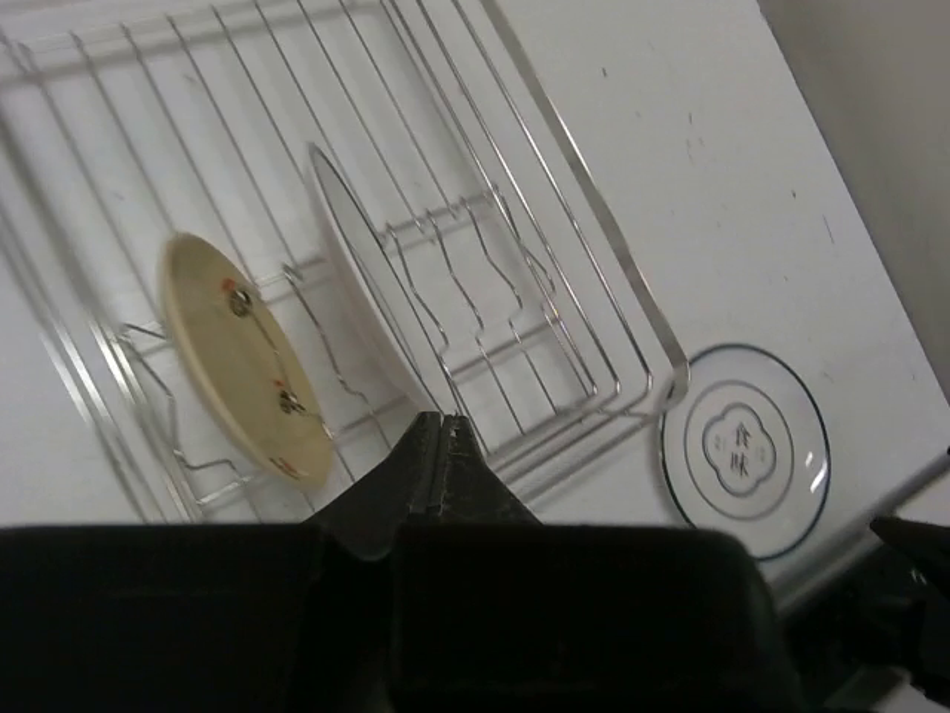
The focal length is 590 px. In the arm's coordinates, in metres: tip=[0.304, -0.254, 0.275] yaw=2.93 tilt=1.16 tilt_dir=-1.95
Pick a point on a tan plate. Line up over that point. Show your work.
Tan plate: at (245, 358)
Where the gripper would land: (332, 471)
Offset right in the image: about -0.051 m
Offset up in the image: about 0.058 m
Image right, in the arm's axes = (cos(yaw), sin(yaw)) = (cos(2.93), sin(2.93)) = (-0.978, 0.210)
Image up, in the arm's axes = (-sin(yaw), cos(yaw)) = (-0.210, -0.978)
Move = offset right * image right + offset up * image up = -0.051 * (-0.978, 0.210) + 0.058 * (-0.210, -0.978) = (0.038, -0.067) m
New position = tip + move = (0.304, -0.254) + (0.038, -0.067) = (0.342, -0.321) m
Distance to move = sqrt(0.038^2 + (-0.067)^2) = 0.077 m
Lined up before the move (within 0.02 m)? 0.077 >= 0.02, so no
